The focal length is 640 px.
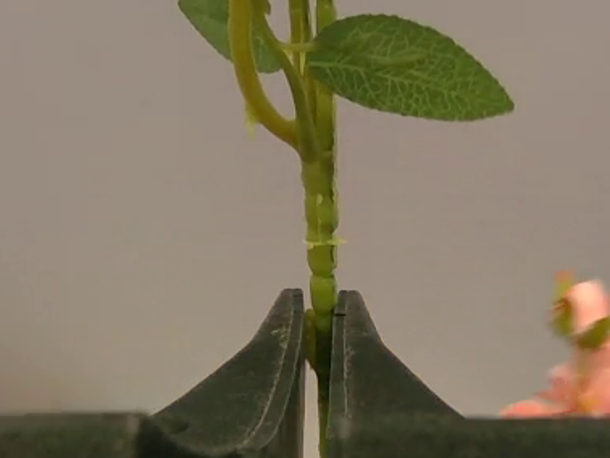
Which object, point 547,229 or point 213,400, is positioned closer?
point 213,400

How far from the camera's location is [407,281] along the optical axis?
591 mm

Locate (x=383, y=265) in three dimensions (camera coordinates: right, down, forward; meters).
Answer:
(0.073, 0.034, 0.589)

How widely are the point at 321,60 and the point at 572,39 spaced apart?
0.421 m

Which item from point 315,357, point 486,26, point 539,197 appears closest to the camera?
point 315,357

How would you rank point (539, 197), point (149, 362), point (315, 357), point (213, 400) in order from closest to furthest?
point (213, 400)
point (315, 357)
point (539, 197)
point (149, 362)

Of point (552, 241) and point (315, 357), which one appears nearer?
point (315, 357)

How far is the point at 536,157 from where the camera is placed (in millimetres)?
510

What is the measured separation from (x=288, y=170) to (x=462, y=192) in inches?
6.08

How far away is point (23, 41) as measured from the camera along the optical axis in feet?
1.865

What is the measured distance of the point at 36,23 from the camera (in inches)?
21.97

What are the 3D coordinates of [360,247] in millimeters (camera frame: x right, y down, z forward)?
(52, 17, 586)

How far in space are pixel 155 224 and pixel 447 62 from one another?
54.6 centimetres

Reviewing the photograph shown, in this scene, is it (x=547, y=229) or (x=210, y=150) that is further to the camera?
(x=210, y=150)

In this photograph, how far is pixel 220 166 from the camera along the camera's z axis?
58.1 cm

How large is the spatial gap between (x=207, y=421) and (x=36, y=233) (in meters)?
0.645

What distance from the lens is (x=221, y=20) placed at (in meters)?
0.131

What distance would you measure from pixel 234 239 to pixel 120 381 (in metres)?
0.251

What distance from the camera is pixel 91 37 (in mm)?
553

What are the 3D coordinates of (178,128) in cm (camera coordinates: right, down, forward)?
(-11.2, -9.0, 57.3)

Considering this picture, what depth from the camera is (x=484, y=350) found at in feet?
1.991

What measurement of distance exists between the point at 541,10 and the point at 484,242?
0.656ft

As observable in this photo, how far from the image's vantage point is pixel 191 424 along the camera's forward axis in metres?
0.076
